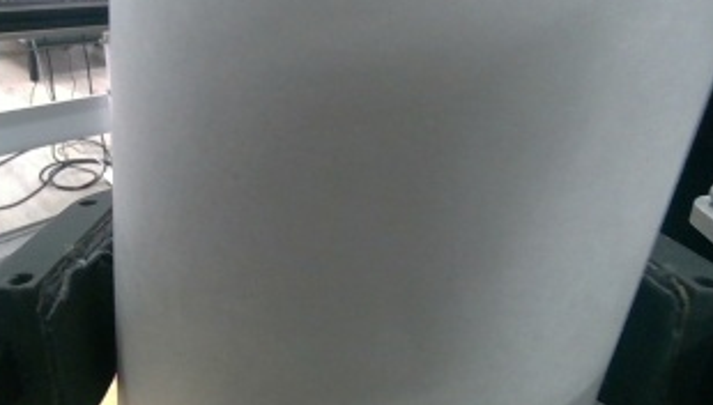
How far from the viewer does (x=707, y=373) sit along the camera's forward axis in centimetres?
7.6

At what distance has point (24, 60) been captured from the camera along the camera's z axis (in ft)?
9.311

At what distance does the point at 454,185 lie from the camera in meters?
0.051

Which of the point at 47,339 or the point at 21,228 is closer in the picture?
the point at 47,339

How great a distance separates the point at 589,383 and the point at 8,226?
1971 mm

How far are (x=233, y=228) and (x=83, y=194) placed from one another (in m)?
2.078

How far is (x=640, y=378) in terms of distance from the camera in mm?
80

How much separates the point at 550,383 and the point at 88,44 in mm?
3612

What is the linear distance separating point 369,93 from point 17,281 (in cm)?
5.7

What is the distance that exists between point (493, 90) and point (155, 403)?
0.059m

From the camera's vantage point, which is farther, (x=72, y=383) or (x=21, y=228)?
(x=21, y=228)

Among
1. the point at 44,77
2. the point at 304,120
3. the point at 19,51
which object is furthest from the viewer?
the point at 19,51

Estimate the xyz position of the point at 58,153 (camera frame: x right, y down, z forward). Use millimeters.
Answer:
(-1314, -221, 2083)

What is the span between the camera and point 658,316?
0.252 feet

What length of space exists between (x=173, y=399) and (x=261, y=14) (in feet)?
0.162

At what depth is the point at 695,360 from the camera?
7.5 centimetres

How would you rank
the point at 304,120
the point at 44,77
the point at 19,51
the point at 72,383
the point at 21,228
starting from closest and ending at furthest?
1. the point at 304,120
2. the point at 72,383
3. the point at 21,228
4. the point at 44,77
5. the point at 19,51

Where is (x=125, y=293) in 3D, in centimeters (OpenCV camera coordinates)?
(-3.3, 1.3, 6.7)

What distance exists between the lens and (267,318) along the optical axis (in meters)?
0.055

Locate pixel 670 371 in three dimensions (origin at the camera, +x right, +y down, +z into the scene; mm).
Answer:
(45, 25, 76)

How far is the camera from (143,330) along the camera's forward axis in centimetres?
6.4

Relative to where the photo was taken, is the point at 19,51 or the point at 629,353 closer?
the point at 629,353

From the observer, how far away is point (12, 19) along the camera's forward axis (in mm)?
864
